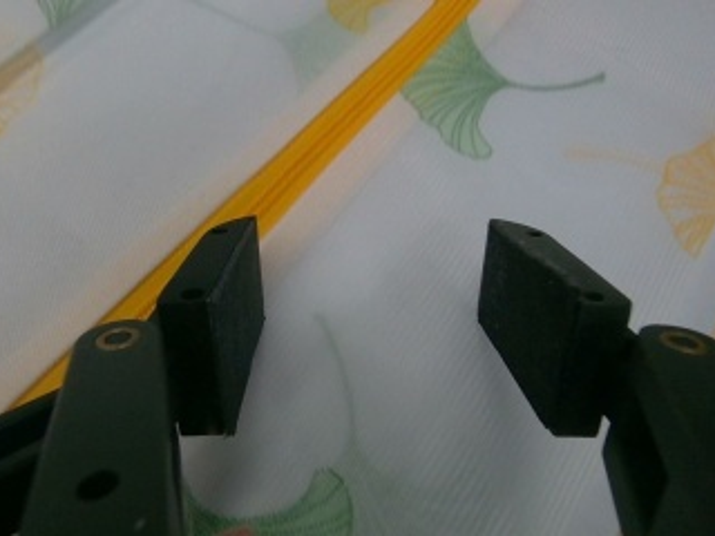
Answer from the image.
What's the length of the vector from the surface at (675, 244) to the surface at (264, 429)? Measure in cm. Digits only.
11.4
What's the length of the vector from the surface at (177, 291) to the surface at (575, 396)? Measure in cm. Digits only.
6.3
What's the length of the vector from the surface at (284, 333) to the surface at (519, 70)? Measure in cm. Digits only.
10.1
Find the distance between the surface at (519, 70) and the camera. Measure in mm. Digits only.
142
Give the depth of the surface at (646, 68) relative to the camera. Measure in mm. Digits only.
150
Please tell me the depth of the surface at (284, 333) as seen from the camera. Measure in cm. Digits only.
10.8
